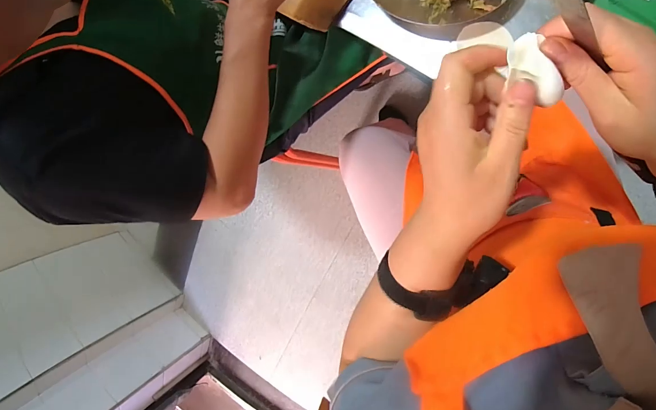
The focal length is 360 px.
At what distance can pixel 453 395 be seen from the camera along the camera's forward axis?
0.628 ft

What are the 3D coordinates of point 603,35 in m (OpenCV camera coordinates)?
(0.134, -0.091, 0.125)

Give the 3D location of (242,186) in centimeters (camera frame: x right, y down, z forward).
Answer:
(-11.1, -2.3, 44.9)

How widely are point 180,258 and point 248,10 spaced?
1349 millimetres

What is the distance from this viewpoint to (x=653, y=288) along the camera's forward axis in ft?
0.514

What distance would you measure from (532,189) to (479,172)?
12.59 inches

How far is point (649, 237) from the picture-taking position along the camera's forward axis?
0.592 ft

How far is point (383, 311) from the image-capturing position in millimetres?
303

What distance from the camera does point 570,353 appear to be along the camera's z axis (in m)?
0.179

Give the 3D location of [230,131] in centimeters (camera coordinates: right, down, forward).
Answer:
(-11.9, -8.5, 40.5)

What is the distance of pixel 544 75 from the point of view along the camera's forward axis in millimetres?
161

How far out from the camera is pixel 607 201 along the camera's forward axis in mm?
383

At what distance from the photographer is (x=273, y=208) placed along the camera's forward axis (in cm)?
135.3

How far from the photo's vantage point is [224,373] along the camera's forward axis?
1596mm
